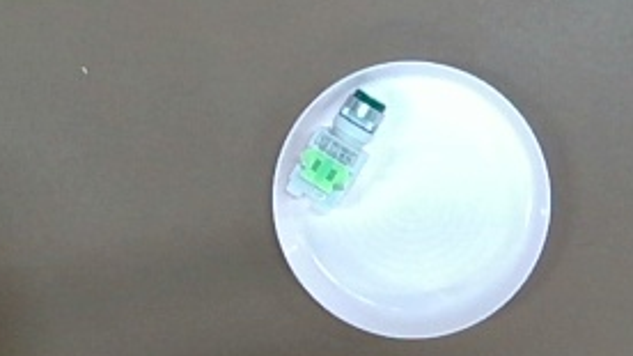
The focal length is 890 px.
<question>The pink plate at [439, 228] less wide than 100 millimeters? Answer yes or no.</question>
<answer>no</answer>
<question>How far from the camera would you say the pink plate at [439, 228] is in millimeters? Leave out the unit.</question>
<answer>602</answer>
